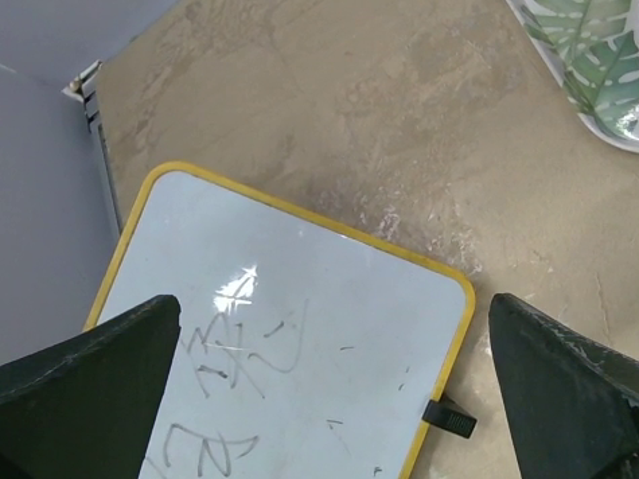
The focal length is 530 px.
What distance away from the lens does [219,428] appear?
1.047ft

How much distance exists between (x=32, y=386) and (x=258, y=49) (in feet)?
1.45

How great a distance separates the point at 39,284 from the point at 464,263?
38.2 cm

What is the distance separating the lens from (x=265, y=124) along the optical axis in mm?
459

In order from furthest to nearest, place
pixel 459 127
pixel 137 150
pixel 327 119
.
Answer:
pixel 137 150 > pixel 327 119 > pixel 459 127

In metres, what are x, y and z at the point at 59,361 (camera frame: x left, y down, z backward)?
(0.046, 0.022, -0.098)

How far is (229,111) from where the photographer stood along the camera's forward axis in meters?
0.49

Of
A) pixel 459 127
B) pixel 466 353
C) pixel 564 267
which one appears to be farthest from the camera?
pixel 459 127

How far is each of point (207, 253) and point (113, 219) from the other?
0.30 meters

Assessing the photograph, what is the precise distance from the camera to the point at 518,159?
338 mm

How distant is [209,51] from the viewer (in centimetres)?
51.5

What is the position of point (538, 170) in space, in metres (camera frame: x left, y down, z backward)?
(-0.143, -0.045, -0.329)

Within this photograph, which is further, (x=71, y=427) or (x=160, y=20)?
(x=160, y=20)

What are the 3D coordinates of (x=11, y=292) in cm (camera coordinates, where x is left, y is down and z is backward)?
(26.4, 4.5, -47.1)

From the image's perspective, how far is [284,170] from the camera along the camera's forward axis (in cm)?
44.0

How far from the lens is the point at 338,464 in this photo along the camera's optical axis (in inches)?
12.56

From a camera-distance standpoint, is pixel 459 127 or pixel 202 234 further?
pixel 459 127

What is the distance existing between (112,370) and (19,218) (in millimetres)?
470

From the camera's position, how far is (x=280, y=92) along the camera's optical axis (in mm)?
457

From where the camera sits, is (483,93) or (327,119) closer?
(483,93)

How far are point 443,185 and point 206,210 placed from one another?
0.16 m

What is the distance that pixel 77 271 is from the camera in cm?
53.7

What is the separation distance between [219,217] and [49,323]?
0.26m
